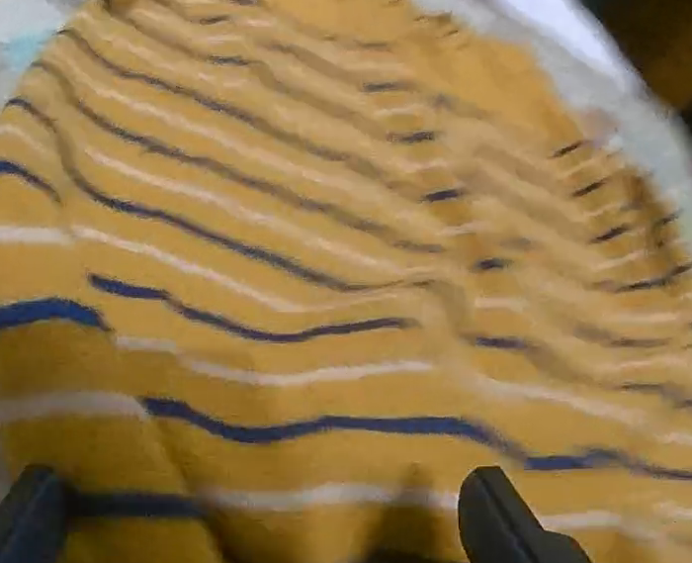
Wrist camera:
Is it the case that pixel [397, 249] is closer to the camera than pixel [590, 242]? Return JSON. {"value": true}
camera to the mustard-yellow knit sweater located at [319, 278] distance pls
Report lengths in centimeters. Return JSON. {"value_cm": 20.7}
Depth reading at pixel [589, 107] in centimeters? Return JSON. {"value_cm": 58.2}
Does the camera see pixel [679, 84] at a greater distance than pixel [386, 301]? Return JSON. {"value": true}
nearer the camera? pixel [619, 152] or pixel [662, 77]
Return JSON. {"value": "pixel [619, 152]"}
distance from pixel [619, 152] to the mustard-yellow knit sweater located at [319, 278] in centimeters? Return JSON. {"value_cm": 45.0}
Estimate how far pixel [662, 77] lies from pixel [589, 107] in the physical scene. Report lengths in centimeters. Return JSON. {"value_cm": 239.6}
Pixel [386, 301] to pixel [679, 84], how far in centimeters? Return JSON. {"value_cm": 280.1}
